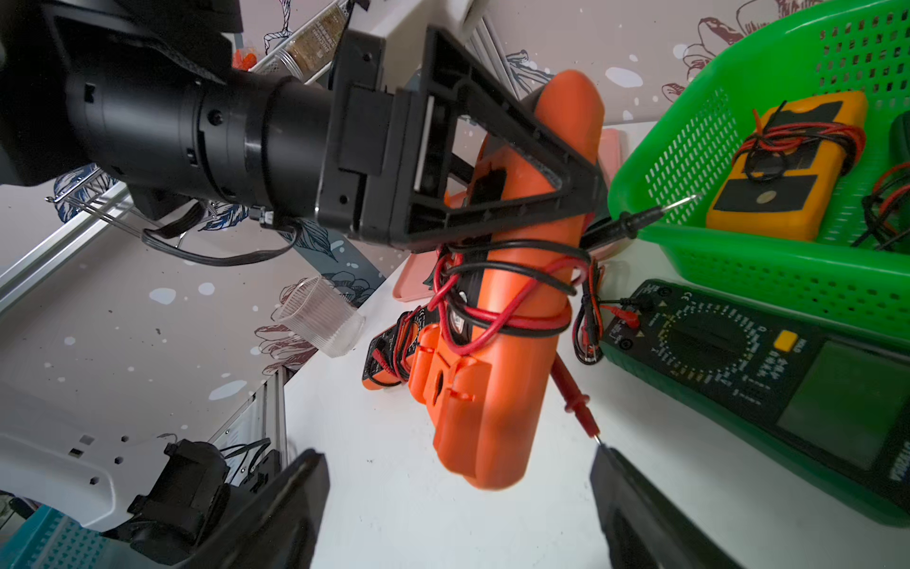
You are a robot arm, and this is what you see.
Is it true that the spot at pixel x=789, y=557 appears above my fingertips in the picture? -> No.
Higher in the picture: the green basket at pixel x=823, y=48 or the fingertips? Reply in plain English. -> In the picture, the green basket at pixel x=823, y=48 appears higher than the fingertips.
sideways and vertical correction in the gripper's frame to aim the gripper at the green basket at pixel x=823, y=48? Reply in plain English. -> The gripper should go 0.317 meters to the right and 0.134 meters up.
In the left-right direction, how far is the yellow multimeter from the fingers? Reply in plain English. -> For the yellow multimeter: 0.243 meters to the right.
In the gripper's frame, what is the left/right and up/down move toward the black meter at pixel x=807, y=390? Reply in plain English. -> Aligning the claw with the black meter at pixel x=807, y=390 in the gripper's own frame takes 0.200 meters to the right and 0.046 meters down.
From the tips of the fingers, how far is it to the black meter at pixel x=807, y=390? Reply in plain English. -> About 0.219 meters straight-line.
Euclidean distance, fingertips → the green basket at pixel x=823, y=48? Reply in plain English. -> Approximately 0.439 meters.
